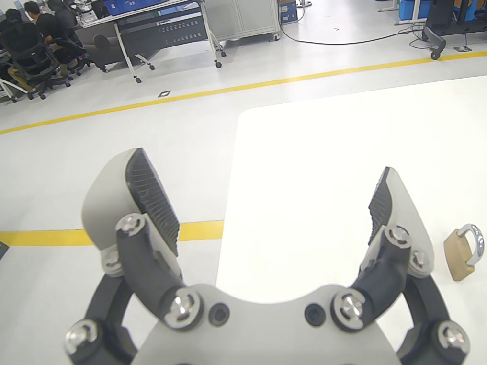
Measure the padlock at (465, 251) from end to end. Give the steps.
True size ~ 4.5 cm
Edge pixels: (458, 229), (472, 272)
Apparent size = sqrt((472 - 458)**2 + (272 - 229)**2) = 45 px
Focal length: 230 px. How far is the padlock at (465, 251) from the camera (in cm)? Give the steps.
Depth = focal length * true size / apparent size = 230 * 4.5 / 45 = 23.0 cm
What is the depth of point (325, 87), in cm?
192.7
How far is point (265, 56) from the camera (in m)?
2.636
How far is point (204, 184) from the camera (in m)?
1.369
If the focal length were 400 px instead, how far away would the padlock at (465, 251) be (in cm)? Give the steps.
Depth = focal length * true size / apparent size = 400 * 4.5 / 45 = 40.0 cm
